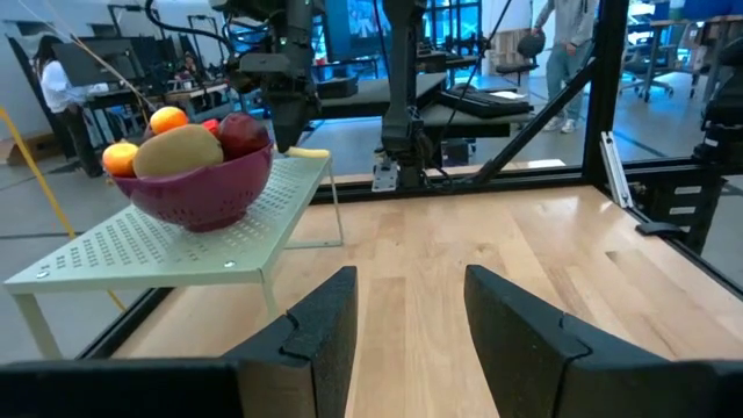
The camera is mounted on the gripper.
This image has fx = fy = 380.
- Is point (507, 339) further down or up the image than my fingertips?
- Down.
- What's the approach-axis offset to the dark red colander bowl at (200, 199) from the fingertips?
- 20 centimetres.
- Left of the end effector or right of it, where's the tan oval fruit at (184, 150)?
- Left.
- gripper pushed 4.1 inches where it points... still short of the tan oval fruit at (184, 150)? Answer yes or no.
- Yes.
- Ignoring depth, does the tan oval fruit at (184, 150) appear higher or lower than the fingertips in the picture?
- Higher.
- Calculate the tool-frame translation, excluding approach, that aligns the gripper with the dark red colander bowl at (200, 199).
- Left: 16 centimetres; down: 4 centimetres.
